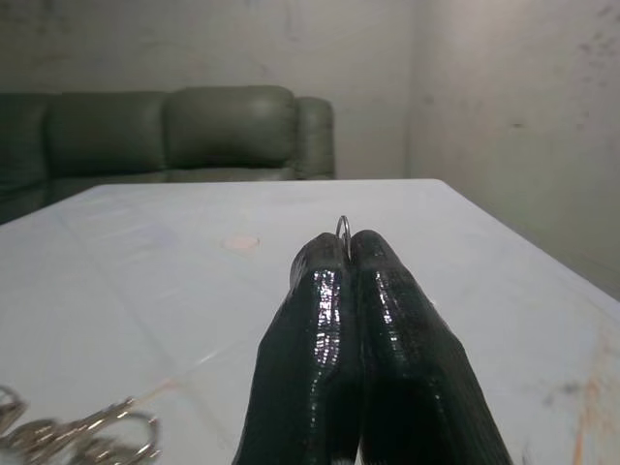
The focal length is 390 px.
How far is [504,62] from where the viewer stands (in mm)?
951

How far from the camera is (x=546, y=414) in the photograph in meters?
0.225

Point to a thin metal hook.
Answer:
[341,230]

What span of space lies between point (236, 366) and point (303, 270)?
0.213 m

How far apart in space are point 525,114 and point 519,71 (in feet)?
0.348

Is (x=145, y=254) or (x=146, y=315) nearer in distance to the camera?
(x=146, y=315)

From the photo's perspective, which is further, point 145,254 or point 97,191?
point 97,191

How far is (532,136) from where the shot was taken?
2.783 feet

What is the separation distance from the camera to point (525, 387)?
0.806 feet

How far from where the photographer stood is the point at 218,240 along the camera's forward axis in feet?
1.670

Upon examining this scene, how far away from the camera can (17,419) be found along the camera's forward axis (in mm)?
223

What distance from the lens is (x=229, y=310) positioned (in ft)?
1.121

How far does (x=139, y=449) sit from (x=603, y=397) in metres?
0.268

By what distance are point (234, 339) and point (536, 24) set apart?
36.47 inches

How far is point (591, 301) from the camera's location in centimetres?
35.0

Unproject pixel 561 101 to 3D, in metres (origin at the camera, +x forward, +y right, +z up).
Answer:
(0.785, 0.505, 0.258)

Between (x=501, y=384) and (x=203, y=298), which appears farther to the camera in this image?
(x=203, y=298)

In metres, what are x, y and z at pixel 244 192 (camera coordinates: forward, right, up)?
(0.827, -0.137, 0.078)
